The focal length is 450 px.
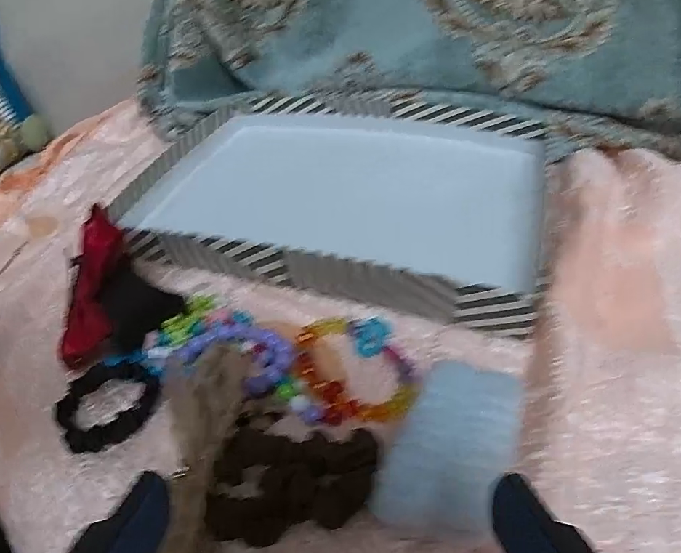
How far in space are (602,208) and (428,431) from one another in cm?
24.1

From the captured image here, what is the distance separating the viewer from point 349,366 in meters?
0.240

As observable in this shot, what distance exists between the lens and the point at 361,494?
6.55 inches

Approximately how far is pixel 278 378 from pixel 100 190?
372 mm

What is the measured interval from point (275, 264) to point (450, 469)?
16.6 centimetres

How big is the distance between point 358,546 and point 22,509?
200 mm

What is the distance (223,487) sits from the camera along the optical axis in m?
0.176

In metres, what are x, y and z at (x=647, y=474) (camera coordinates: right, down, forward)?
(0.153, 0.088, 0.166)

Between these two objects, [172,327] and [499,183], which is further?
[499,183]

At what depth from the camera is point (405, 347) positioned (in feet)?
0.803

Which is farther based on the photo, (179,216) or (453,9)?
(453,9)

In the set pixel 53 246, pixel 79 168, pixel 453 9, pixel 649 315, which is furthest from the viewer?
pixel 79 168

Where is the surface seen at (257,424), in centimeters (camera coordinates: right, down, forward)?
(-4.1, 7.3, 21.1)

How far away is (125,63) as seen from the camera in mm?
617

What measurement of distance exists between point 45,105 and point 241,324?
2.571 feet

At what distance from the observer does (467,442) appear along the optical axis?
0.160 metres

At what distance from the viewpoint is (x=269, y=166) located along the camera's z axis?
41.3 centimetres

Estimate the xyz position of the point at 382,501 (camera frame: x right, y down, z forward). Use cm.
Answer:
(1.6, 8.2, 14.9)

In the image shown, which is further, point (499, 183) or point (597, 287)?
point (499, 183)

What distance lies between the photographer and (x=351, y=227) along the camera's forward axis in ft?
1.079

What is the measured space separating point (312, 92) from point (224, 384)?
40.6cm

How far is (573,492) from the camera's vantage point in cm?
16.3

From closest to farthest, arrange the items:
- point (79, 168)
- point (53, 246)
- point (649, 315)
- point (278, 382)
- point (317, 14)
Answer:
point (278, 382), point (649, 315), point (53, 246), point (317, 14), point (79, 168)
